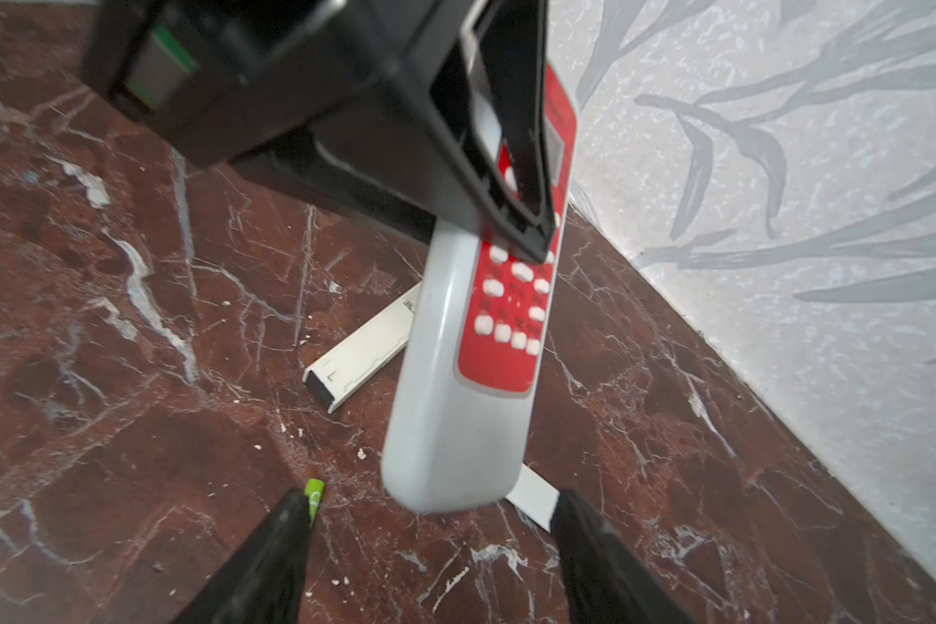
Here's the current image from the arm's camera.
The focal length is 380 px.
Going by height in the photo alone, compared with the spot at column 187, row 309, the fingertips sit lower.
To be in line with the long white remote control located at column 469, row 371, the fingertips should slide 1 cm right.
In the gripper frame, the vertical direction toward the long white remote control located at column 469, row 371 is up.
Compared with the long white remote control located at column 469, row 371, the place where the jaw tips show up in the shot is lower.
